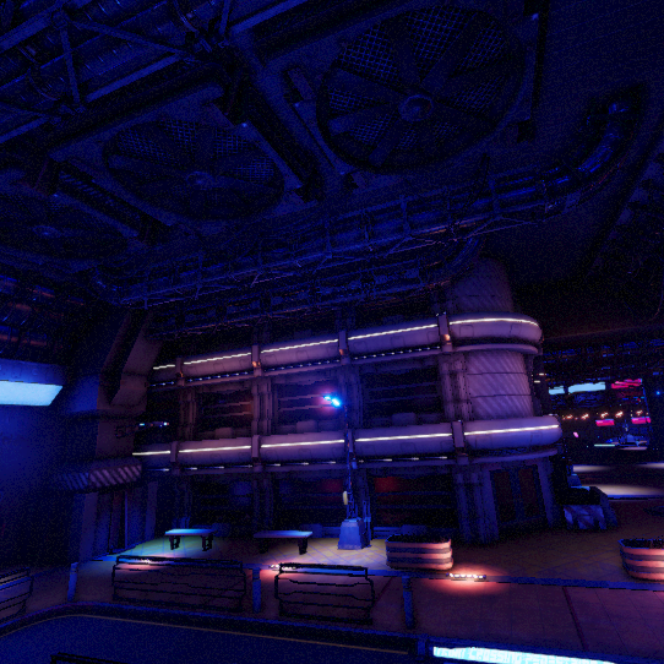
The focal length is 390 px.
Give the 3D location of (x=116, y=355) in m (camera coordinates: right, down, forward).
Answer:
(-10.93, 1.17, 20.73)

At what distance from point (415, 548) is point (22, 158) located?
16.2 metres

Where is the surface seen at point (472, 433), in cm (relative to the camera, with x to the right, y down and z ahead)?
(579, 411, 1595)

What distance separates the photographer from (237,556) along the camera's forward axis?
54.9 feet

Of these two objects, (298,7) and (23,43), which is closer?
(23,43)

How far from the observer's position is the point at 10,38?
4868 mm

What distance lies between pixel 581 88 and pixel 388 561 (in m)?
15.5

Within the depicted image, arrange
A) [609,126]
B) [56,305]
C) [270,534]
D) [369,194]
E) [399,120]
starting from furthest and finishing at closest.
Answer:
[56,305], [270,534], [369,194], [609,126], [399,120]

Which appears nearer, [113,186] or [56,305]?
[113,186]

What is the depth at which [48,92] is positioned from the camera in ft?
18.3

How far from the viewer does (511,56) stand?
7.93 m

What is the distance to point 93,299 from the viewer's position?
2121 cm

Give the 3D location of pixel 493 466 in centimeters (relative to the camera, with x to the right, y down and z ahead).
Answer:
(694, 571, 1668)

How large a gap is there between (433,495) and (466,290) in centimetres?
937

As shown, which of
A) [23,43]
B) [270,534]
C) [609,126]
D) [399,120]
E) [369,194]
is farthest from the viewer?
[270,534]

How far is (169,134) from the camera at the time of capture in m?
9.82

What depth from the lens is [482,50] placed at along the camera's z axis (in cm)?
782

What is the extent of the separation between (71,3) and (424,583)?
1499 cm

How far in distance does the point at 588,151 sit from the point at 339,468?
50.0 feet

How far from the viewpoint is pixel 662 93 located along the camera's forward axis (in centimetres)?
975

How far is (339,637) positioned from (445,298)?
13489mm

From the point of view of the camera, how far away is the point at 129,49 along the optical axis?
500 centimetres

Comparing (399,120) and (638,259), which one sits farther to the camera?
(638,259)
